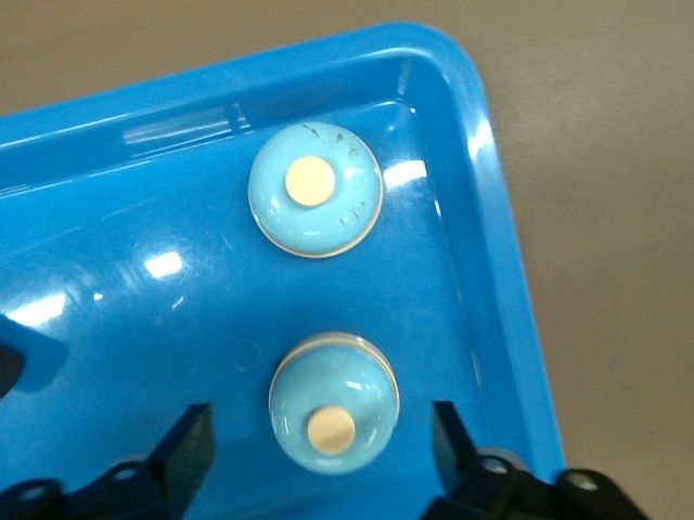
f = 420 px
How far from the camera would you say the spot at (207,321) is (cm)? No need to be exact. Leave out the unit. 22
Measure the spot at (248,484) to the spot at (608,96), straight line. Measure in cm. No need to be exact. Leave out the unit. 27
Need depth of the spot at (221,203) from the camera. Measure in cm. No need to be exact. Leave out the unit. 21
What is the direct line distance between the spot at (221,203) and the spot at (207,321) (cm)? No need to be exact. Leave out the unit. 6
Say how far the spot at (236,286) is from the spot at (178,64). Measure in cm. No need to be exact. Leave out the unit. 12
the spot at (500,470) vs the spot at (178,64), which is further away spot at (178,64)
